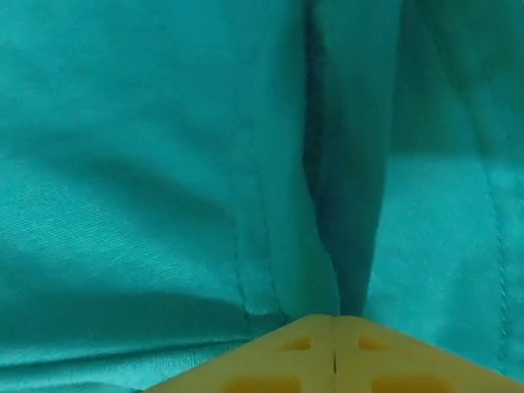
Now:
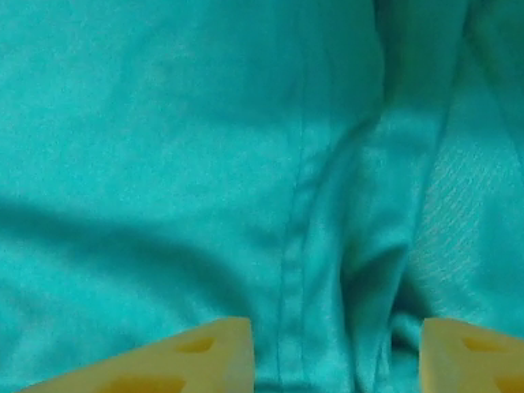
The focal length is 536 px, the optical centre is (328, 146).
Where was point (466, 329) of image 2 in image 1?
on the gripper
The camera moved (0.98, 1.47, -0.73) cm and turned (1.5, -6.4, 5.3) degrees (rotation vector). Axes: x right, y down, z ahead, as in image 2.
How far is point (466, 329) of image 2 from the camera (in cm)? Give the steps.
Same point in image 1: it moves with the camera, so can't triangulate
Depth ~ 8.3 cm
